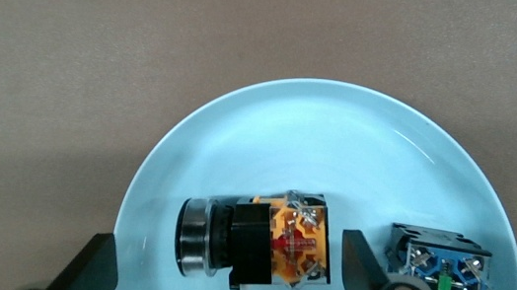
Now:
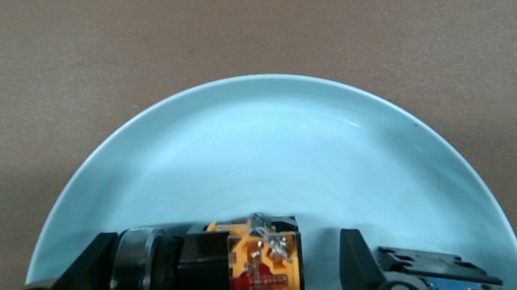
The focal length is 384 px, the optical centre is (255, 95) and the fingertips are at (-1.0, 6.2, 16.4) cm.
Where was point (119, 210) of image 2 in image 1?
[183, 183]
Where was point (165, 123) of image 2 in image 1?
[219, 115]
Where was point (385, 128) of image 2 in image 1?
[402, 126]
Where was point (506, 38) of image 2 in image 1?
[516, 49]
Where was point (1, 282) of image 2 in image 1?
[89, 234]
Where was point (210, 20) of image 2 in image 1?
[257, 29]
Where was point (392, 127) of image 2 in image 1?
[408, 125]
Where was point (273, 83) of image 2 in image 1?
[309, 85]
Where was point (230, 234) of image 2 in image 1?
[271, 206]
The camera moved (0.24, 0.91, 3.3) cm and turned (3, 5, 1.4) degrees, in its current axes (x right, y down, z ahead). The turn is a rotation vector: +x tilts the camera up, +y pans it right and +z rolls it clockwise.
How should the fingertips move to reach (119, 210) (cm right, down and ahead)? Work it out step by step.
Same point in image 1: (183, 183)
Lens distortion: small
Without the rotation = (183, 183) rotated by (-3, -5, -1.4) degrees = (149, 209)
Shift in x = 149 - 119 = 30 px
Pixels from centre = 149 - 255 = -106 px
Depth = (focal length × move right - pixels from centre × move ahead) / shift = (384 × 0.24 - (-106) × 3.3) / 30 = (92.16 - (-349.8)) / 30 = 441.96 / 30 = 14.7 cm
Right of the camera = (x - centre x) × depth / focal length = (119 - 255) × 14.7 / 384 = -5.2 cm
Down from the camera = (y - centre y) × depth / focal length = (210 - 95) × 14.7 / 384 = 4.4 cm
From the fingertips = (right, down, depth) - fingertips = (-5.2, 4.4, 14.7) - (-1.0, 6.2, 16.4) = (-4.2, -1.8, -1.7) cm
Would the fingertips close on that exact spot? no
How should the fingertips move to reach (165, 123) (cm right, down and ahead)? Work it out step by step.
Same point in image 1: (219, 115)
Lens distortion: small
Without the rotation = (219, 115) rotated by (-3, -5, -1.4) degrees = (185, 137)
Shift in x = 185 - 165 = 20 px
Pixels from centre = 185 - 255 = -70 px
Depth = (focal length × move right - pixels from centre × move ahead) / shift = (384 × 0.24 - (-70) × 3.3) / 20 = (92.16 - (-231)) / 20 = 323.16 / 20 = 16.2 cm
Right of the camera = (x - centre x) × depth / focal length = (165 - 255) × 16.2 / 384 = -3.8 cm
Down from the camera = (y - centre y) × depth / focal length = (123 - 95) × 16.2 / 384 = 1.2 cm
From the fingertips = (right, down, depth) - fingertips = (-3.8, 1.2, 16.2) - (-1.0, 6.2, 16.4) = (-2.8, -5.0, -0.2) cm
Would the fingertips close on that exact spot? no
